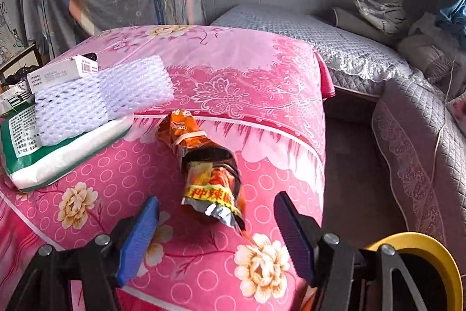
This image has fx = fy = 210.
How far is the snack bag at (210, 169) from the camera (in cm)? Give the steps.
Actual size ≈ 3.3 cm
Opposite edges: (186, 179), (235, 160)
Size in the image = √((235 - 186)² + (179 - 160)²) = 53 px
Depth = focal length · actual size / size in the image = 210 · 3.3 / 53 = 13.1 cm
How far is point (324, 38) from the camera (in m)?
0.906
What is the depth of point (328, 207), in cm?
73.7
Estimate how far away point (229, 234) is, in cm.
14.3
